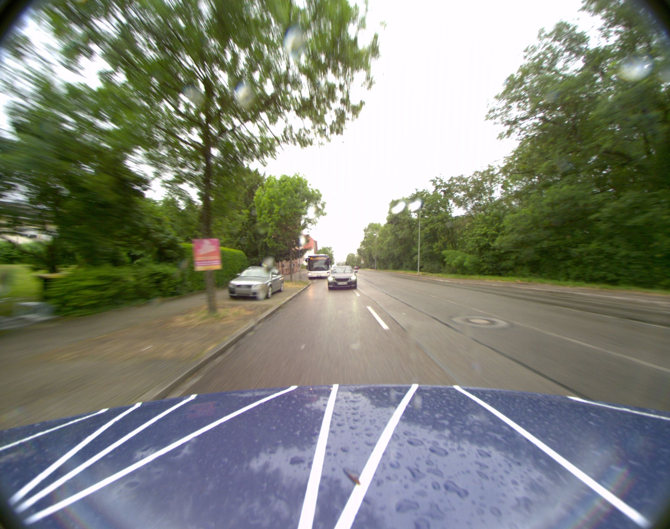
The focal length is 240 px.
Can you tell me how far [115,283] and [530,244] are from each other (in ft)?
84.2

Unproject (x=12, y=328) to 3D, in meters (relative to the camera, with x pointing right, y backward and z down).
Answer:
(-7.57, -5.51, 1.43)

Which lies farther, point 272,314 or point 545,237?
point 545,237

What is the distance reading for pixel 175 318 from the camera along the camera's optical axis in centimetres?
696

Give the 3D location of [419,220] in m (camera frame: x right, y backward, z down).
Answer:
(12.92, -36.64, -7.16)

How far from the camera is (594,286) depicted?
16.1 m

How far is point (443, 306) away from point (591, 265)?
14.5 metres

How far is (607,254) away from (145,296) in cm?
2450

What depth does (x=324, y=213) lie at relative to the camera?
1947cm

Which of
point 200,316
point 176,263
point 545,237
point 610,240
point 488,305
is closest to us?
point 200,316

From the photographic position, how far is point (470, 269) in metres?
24.9

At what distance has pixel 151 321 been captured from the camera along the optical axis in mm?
6436

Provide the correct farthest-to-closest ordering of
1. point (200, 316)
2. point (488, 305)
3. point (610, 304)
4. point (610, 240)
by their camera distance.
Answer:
point (610, 240)
point (610, 304)
point (488, 305)
point (200, 316)

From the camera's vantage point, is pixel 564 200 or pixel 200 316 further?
pixel 564 200

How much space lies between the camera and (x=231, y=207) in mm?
6561

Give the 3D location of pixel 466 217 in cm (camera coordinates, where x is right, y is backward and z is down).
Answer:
(1519, -2740, -576)

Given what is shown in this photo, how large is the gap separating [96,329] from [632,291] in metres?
23.9

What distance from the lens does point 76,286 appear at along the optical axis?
613 cm

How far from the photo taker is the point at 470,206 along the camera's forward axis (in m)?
31.7

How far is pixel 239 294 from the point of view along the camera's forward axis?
31.4ft

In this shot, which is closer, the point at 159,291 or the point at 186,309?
the point at 186,309

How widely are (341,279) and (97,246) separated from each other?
1125 cm

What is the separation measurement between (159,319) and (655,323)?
14.5 meters
